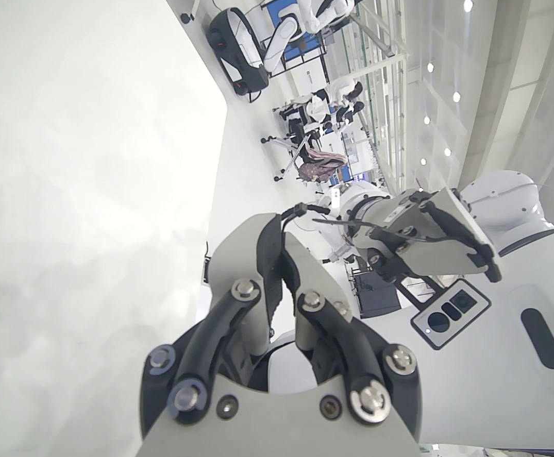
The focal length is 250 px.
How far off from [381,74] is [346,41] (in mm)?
1127

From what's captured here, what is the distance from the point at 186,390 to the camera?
6.4 cm

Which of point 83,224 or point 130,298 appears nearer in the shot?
point 83,224

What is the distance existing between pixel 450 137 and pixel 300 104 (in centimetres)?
361.7

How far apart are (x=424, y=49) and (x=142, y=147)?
6.31 meters

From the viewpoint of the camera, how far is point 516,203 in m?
0.38

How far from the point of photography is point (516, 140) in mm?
3889

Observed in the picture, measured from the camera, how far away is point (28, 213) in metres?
0.17

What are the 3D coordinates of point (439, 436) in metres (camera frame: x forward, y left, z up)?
(0.323, -0.234, -0.301)

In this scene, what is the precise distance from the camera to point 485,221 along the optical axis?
0.40 meters

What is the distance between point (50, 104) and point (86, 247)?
129 millimetres

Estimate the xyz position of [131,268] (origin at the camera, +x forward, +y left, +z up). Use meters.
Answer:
(0.245, 0.146, -0.040)

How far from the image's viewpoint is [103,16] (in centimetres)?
28.6

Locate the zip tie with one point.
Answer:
(341, 225)

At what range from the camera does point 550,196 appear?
3215 millimetres

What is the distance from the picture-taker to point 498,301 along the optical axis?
0.31 m

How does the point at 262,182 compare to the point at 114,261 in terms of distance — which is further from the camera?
the point at 262,182

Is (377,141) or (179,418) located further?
(377,141)
